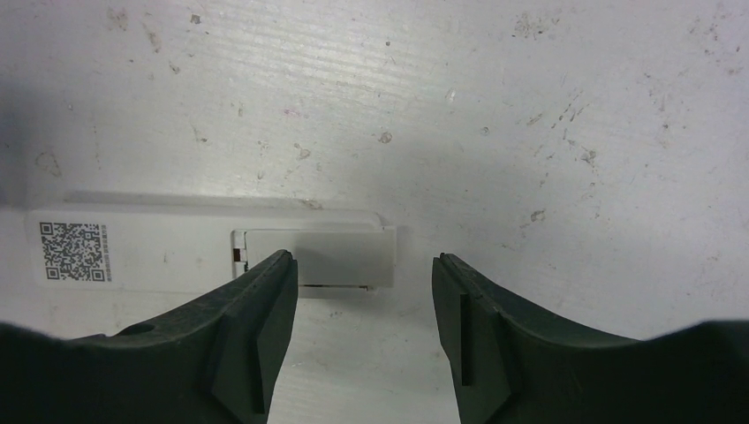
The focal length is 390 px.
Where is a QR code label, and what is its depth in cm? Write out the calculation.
Location: (73, 242)
Edge pixels: (43, 252), (108, 252)
Apparent size = 108 - 43 = 65 px
Actual size ≈ 2.8 cm
Distance from the camera = focal length * actual size / apparent size = 390 * 2.8 / 65 = 16.8 cm
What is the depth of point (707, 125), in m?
0.17
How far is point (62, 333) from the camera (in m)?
0.19
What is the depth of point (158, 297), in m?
0.19
